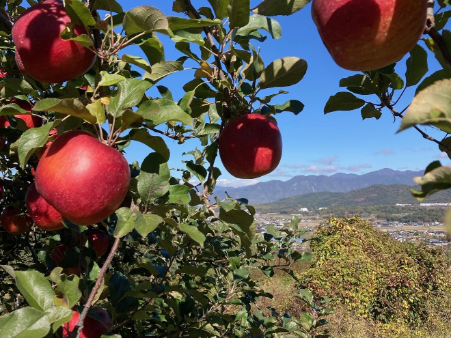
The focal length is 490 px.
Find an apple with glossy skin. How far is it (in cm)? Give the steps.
Pixel: (83, 177)
Opposite edges: (46, 149), (118, 206)
Apparent size = sqrt((118 - 46)^2 + (206 - 149)^2) = 92 px
Physical size: about 9.1 cm
Distance = focal length * physical size / apparent size = 490 * 9.1 / 92 = 48.5 cm
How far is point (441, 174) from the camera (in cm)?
30.6
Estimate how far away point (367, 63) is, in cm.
41.8
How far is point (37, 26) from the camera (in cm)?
51.3
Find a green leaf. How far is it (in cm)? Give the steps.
Pixel: (65, 108)
Opposite edges: (37, 102), (96, 119)
Apparent size = sqrt((96 - 37)^2 + (119 - 102)^2) = 61 px
Physical size: about 5.6 cm
Distance = focal length * physical size / apparent size = 490 * 5.6 / 61 = 45.0 cm
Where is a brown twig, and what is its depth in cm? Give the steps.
Pixel: (415, 127)
Opposite edges: (384, 104), (447, 149)
Apparent size = sqrt((447 - 384)^2 + (149 - 104)^2) = 77 px
Physical size: about 8.6 cm
Distance = focal length * physical size / apparent size = 490 * 8.6 / 77 = 54.7 cm
